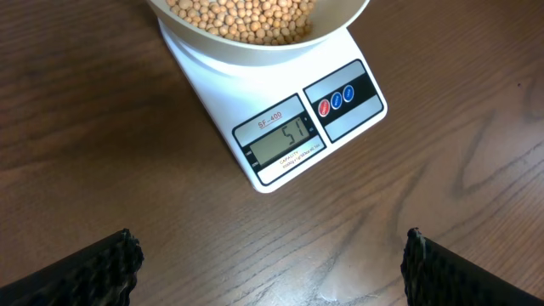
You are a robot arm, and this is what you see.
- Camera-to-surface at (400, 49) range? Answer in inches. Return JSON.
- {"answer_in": 11.9}
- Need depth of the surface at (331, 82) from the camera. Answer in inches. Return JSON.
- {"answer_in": 9.9}
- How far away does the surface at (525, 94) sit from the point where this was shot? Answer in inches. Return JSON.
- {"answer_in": 13.4}
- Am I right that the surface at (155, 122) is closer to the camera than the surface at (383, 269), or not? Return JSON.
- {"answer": true}
